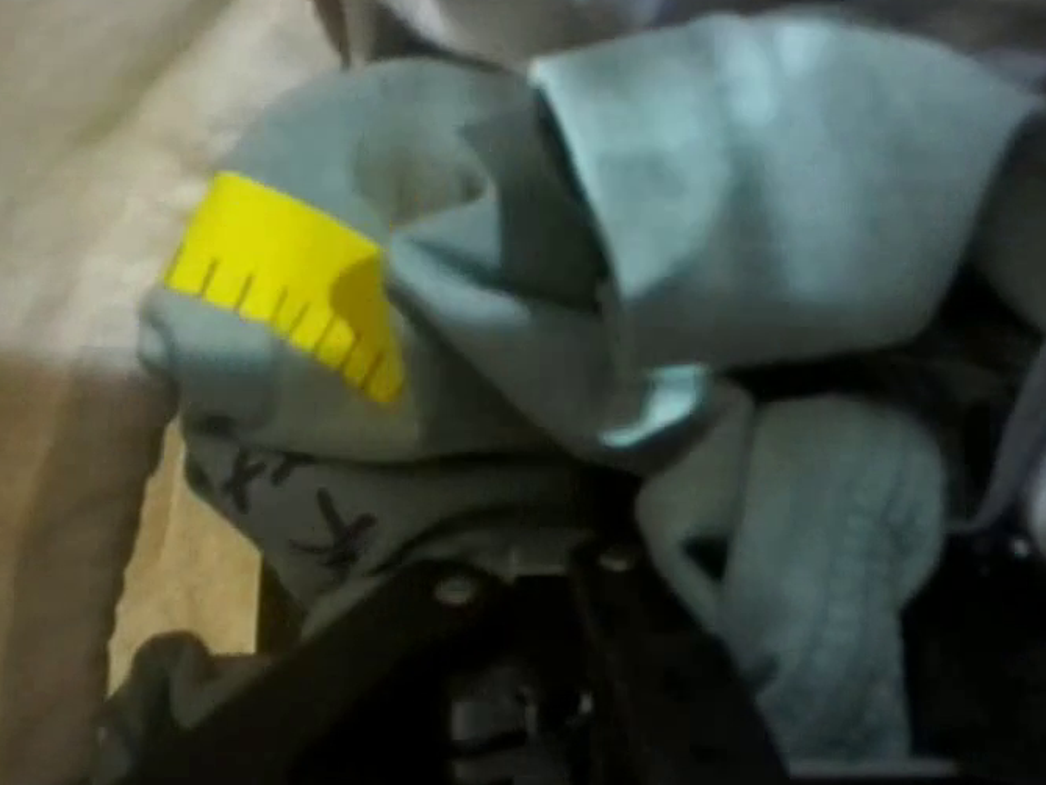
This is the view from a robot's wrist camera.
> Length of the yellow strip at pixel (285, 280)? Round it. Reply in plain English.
At full length, the yellow strip at pixel (285, 280) measures close to 0.03 m.
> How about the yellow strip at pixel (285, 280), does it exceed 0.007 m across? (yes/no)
Yes
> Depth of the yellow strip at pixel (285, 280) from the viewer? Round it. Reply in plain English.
From the viewpoint of this photo, the yellow strip at pixel (285, 280) is 0.15 m away.
